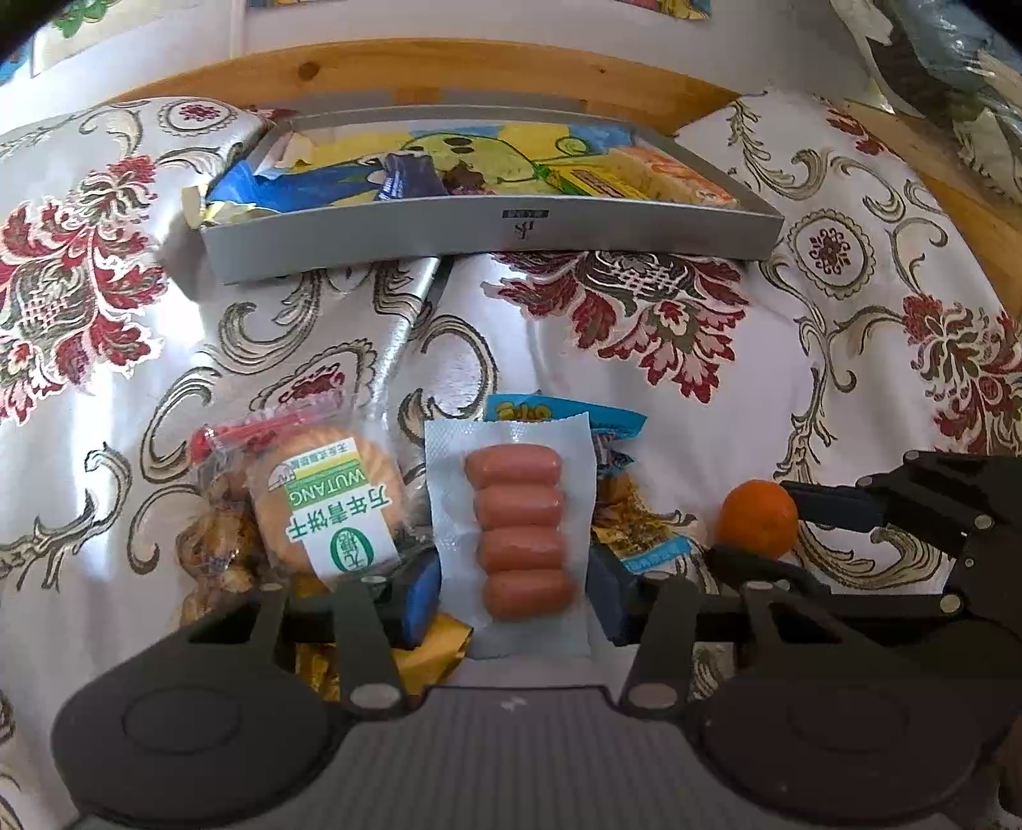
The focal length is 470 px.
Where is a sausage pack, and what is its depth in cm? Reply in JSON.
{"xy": [512, 488], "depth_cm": 15.8}
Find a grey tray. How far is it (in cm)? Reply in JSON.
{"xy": [402, 228], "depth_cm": 21.1}
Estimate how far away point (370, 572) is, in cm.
12.9
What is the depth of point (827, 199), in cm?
26.5
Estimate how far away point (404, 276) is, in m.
0.225
